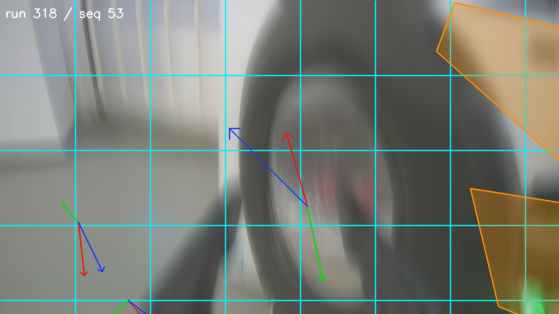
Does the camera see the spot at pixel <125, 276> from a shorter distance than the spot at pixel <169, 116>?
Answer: yes
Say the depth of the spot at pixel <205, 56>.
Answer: 134 cm
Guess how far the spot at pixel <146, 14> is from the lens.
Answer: 133 cm
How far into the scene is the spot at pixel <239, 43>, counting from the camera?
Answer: 45 cm
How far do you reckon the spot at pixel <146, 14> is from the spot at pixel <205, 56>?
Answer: 39 cm
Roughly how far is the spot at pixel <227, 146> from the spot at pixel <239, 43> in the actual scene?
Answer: 21 cm
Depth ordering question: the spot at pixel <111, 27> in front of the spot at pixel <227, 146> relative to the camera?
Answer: no
